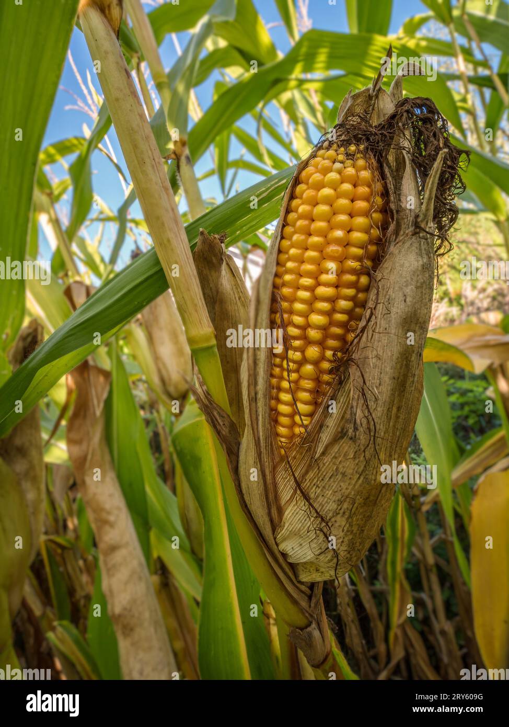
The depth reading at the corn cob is 9 inches.
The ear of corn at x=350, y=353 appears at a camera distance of 9 inches.
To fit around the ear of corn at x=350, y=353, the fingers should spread 3 inches.
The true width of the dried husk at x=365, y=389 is 3 inches.
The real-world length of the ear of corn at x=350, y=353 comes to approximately 8 inches.
